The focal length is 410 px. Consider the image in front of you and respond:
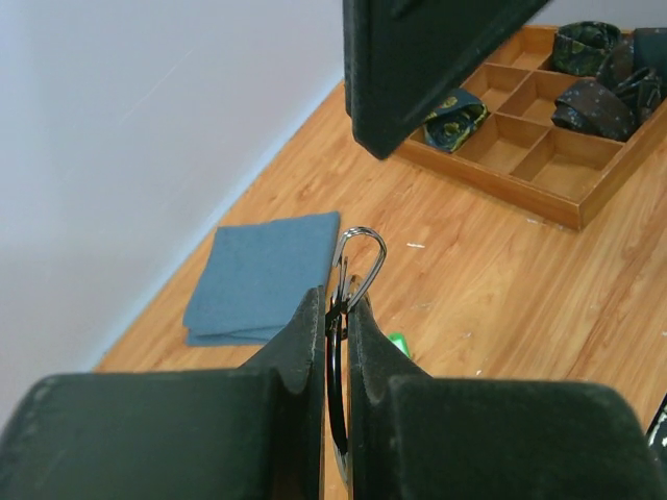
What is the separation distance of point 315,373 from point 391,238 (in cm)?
49.8

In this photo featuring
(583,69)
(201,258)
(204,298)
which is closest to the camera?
(583,69)

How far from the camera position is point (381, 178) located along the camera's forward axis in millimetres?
644

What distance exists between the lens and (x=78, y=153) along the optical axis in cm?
63.1

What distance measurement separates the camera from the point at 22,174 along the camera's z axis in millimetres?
595

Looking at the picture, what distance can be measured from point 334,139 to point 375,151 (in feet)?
2.222

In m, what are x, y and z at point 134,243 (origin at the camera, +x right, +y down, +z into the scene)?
(-0.371, -0.019, 0.733)

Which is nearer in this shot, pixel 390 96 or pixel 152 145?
pixel 390 96

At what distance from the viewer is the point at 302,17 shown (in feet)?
2.617

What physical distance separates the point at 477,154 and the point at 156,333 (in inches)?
23.25

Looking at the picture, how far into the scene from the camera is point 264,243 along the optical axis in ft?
2.169

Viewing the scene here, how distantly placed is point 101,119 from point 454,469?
29.66 inches

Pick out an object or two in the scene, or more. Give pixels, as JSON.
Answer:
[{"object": "keyring", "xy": [359, 255]}]

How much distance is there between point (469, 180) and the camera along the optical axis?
1.771 ft

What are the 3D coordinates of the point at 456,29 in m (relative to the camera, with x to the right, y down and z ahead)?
(0.029, -0.056, 0.101)

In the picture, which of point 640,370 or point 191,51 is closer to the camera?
point 640,370

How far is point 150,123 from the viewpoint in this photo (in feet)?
2.242

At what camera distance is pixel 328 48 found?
858 millimetres
